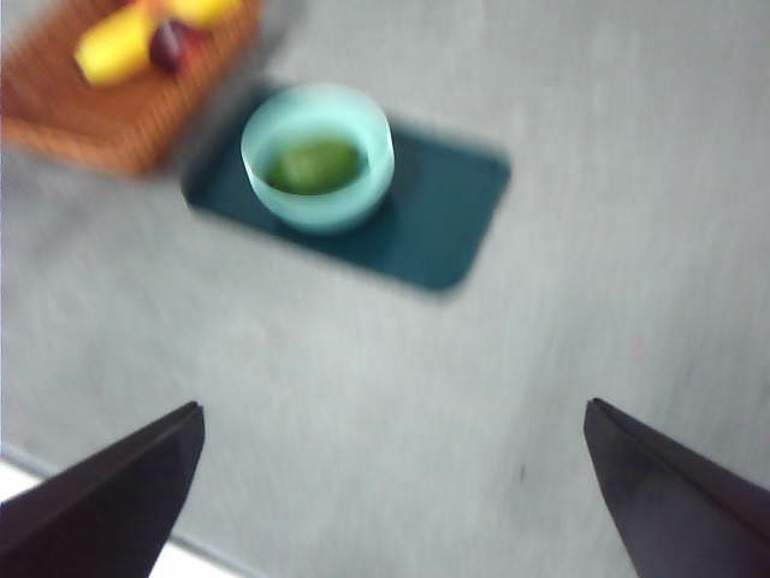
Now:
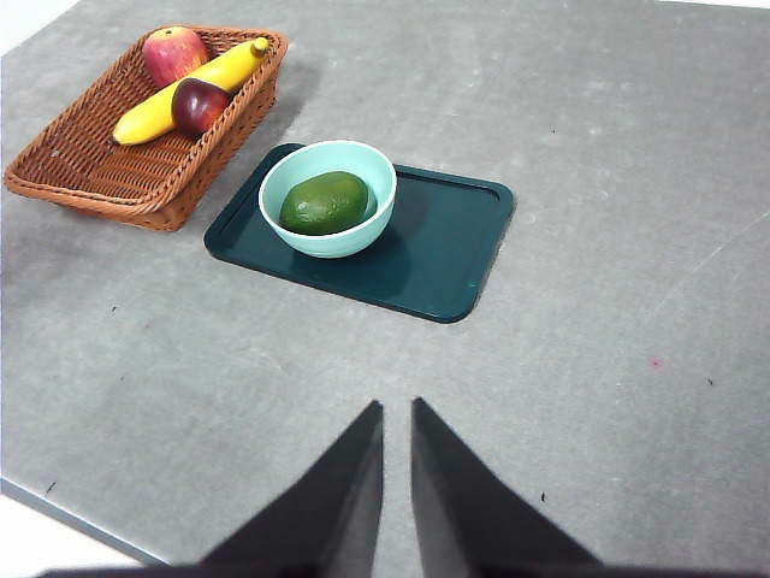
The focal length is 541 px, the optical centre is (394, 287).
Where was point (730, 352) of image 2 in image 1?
[712, 336]
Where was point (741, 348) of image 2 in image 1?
[723, 332]
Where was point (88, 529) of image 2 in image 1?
hidden
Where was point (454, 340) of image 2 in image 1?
[443, 312]
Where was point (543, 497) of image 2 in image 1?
[523, 469]
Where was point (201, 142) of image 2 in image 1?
[176, 83]
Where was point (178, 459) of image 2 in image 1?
hidden
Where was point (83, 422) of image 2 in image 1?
[60, 381]
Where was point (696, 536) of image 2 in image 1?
hidden
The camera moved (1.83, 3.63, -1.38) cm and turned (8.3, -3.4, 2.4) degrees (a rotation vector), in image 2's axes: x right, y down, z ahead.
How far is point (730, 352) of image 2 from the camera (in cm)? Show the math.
In image 1: (712, 336)
Lens distortion: small
Corrected for the turn = (712, 336) rotated by (-8.3, 3.4, -2.4) degrees = (768, 405)
Disparity in y = 405 − 352 = 53 px
Pixels from centre = 405 − 287 = 118 px
Depth = (focal length × move down − pixels from centre × move ahead) / disparity = (541 × 3.63 − 118 × (-1.38)) / 53 = (1963.83 − (-162.84)) / 53 = 2126.67 / 53 = 40.1 cm
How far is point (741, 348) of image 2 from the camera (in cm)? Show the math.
In image 1: (723, 332)
Lens distortion: small
Corrected for the turn = (723, 332) rotated by (-8.3, 3.4, -2.4) degrees = (780, 400)
Disparity in y = 400 − 348 = 52 px
Pixels from centre = 400 − 287 = 113 px
Depth = (focal length × move down − pixels from centre × move ahead) / disparity = (541 × 3.63 − 113 × (-1.38)) / 52 = (1963.83 − (-155.94)) / 52 = 2119.77 / 52 = 40.8 cm
